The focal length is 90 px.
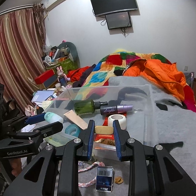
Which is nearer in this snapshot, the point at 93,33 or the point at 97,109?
the point at 97,109

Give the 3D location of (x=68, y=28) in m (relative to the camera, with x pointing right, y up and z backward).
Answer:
(-0.644, 1.461, -1.465)

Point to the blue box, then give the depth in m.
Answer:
(104, 178), 0.110 m

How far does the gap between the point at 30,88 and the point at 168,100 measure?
203.1 cm

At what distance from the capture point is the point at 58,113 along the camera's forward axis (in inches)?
10.49

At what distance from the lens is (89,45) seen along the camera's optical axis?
1614 mm

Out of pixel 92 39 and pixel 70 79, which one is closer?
pixel 70 79

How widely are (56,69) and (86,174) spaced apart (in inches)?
53.79

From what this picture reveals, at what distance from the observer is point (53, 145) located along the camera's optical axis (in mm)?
197

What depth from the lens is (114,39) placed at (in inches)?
55.51

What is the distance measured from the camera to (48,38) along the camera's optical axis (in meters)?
1.718

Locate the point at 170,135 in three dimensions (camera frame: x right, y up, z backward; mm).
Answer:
(153, -81, -142)

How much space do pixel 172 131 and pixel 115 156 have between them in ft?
0.460

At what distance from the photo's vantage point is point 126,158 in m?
0.063

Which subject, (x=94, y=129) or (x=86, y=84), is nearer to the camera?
(x=94, y=129)

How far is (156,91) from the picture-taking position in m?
0.359

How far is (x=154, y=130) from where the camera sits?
5.02 inches

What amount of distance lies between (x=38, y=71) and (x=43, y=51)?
545mm
